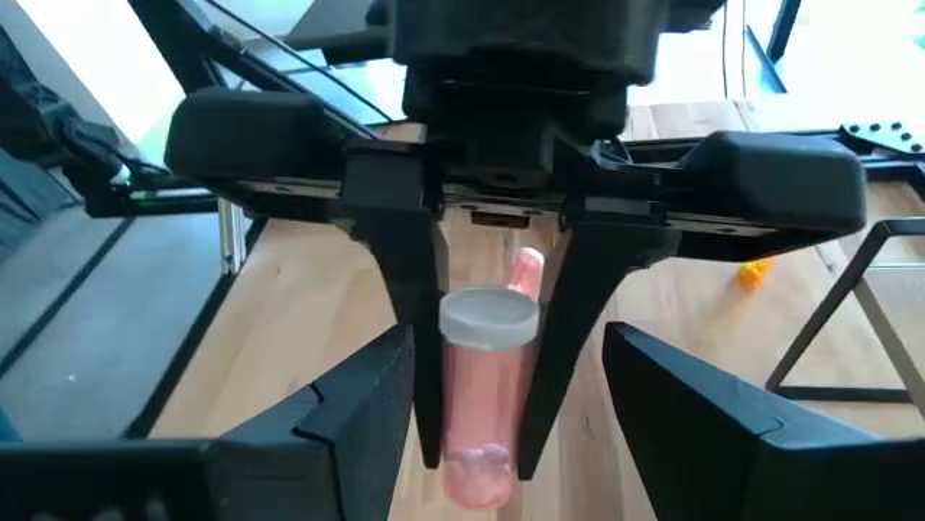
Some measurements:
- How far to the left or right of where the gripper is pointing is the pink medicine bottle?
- 0.7 centimeters left.
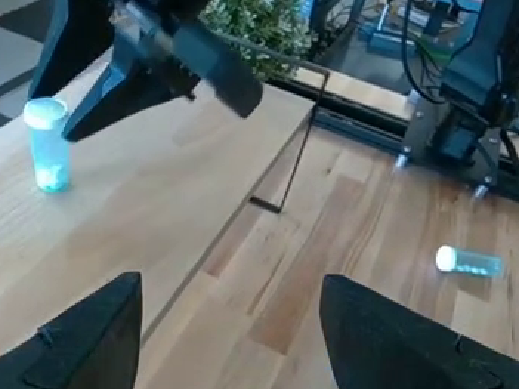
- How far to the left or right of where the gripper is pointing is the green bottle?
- 10.7 centimeters left.
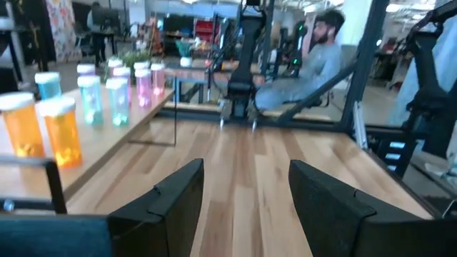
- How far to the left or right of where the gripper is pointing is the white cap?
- 16.1 centimeters left.
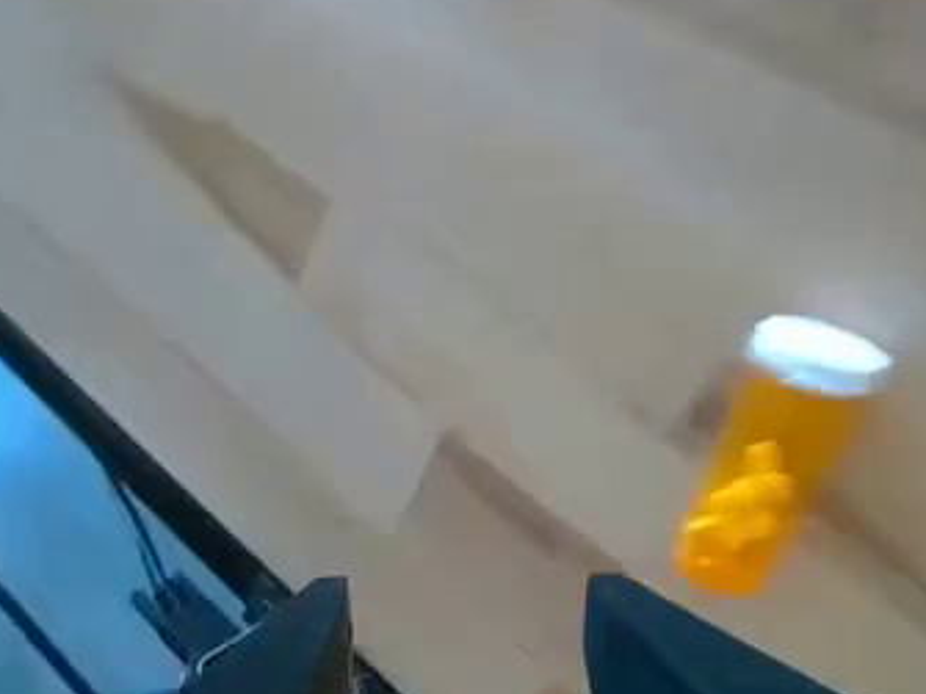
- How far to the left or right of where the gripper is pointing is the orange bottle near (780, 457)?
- 7.9 centimeters right.
